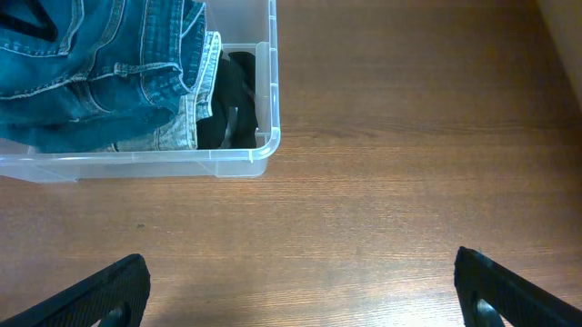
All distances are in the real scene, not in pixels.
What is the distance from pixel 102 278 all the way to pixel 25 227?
18.28 inches

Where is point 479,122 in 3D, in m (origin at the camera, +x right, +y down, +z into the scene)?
(0.322, -0.068, 0.493)

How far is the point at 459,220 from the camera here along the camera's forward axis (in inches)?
17.11

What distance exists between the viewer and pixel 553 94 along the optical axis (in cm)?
51.9

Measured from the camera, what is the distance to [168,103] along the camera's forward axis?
31.3 cm

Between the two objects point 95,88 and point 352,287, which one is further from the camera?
point 352,287

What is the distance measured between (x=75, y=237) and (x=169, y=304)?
16.4cm

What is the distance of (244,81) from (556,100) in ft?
1.781

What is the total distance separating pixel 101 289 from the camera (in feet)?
0.233

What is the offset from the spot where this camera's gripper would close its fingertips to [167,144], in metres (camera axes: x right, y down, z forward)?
(-0.135, -0.055, 0.237)

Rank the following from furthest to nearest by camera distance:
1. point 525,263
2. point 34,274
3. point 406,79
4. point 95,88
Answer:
1. point 406,79
2. point 525,263
3. point 34,274
4. point 95,88

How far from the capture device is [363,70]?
51.8 centimetres

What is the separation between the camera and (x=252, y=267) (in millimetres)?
400

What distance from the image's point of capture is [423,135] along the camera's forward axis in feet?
1.573

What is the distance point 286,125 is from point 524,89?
1.412 ft

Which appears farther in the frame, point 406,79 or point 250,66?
point 406,79

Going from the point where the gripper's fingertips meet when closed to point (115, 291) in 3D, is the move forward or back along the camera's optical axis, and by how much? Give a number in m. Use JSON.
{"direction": "back", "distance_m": 0.019}

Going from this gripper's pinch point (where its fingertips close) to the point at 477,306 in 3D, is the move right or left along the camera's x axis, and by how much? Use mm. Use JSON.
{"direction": "right", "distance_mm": 51}

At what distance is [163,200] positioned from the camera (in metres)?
0.425

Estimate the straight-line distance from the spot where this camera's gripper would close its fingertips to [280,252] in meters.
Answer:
0.327

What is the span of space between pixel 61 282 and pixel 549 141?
767 mm

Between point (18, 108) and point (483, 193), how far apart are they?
0.603m

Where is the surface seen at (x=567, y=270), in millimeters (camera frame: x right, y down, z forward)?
(399, 154, 418)

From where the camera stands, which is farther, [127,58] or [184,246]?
[184,246]

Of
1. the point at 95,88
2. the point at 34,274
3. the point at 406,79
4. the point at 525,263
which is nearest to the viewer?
the point at 95,88

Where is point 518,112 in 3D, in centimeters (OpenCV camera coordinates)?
(39.7, -8.7, 50.4)

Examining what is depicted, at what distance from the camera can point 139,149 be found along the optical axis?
33.9 centimetres
